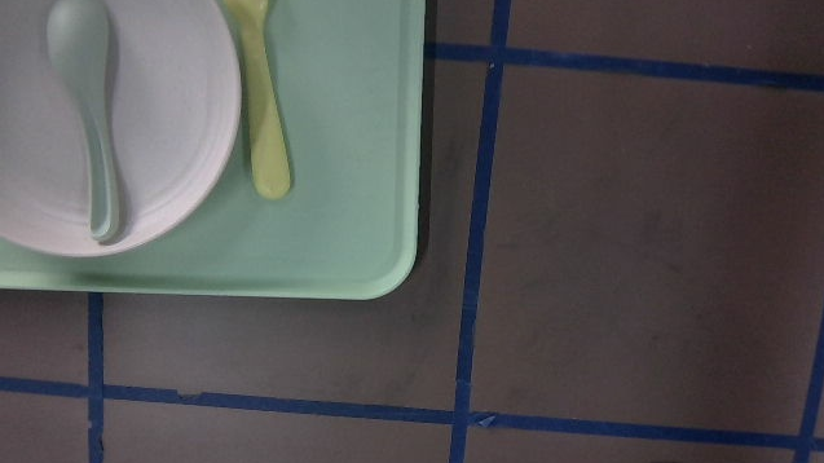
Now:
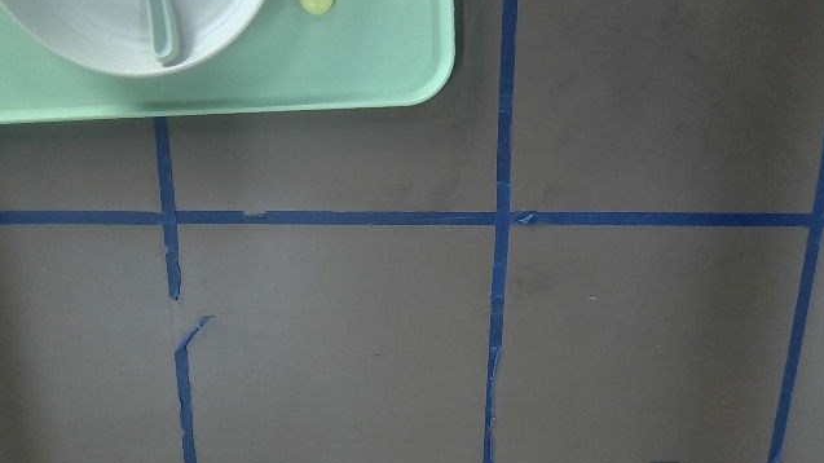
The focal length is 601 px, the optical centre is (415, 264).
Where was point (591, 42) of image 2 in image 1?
[565, 244]
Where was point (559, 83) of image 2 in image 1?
[528, 284]
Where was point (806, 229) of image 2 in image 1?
[791, 452]
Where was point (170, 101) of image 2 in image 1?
[107, 273]
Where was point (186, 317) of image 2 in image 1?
out of view
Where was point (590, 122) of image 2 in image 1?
[560, 326]
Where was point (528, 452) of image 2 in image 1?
out of view
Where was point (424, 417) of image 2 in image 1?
out of view
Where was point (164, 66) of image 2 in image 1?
[101, 245]
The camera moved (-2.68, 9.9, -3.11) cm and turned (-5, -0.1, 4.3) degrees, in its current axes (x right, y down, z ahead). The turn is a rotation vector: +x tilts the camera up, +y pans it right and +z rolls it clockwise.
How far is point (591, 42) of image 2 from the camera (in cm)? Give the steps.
Match in image 1: (565, 244)
Lens distortion: small
Without the rotation = (565, 244) rotated by (5, 0.1, -4.3) degrees = (563, 180)
Shift in y = 180 - 42 = 138 px
Pixels from centre = 180 - 264 = -84 px
Depth = (focal length · move down - pixels from centre · move ahead) / shift = (601 · 9.9 - (-84) · (-3.11)) / 138 = (5949.9 - 261.24) / 138 = 5688.66 / 138 = 41.2 cm
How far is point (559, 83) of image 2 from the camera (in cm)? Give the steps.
Match in image 1: (528, 284)
Lens distortion: small
Without the rotation = (528, 284) rotated by (5, 0.1, -4.3) degrees = (528, 223)
Shift in y = 223 - 83 = 140 px
Pixels from centre = 223 - 264 = -41 px
Depth = (focal length · move down - pixels from centre · move ahead) / shift = (601 · 9.9 - (-41) · (-3.11)) / 140 = (5949.9 - 127.51) / 140 = 5822.39 / 140 = 41.6 cm
